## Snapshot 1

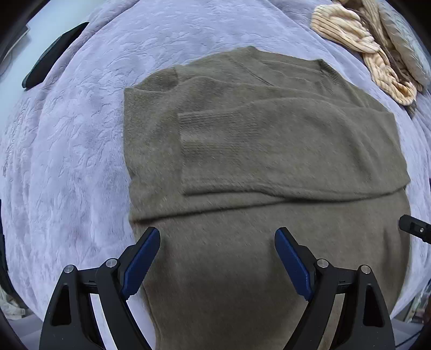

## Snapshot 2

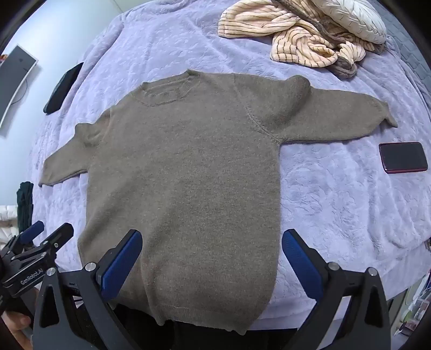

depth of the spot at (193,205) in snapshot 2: 24.9 centimetres.
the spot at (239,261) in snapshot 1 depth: 12.4 centimetres.
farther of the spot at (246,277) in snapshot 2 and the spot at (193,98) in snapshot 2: The spot at (193,98) in snapshot 2.
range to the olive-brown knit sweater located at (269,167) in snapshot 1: 14.3 centimetres.
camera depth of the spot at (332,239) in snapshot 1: 12.8 centimetres.
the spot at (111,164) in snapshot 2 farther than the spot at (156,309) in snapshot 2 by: 8.4 centimetres.
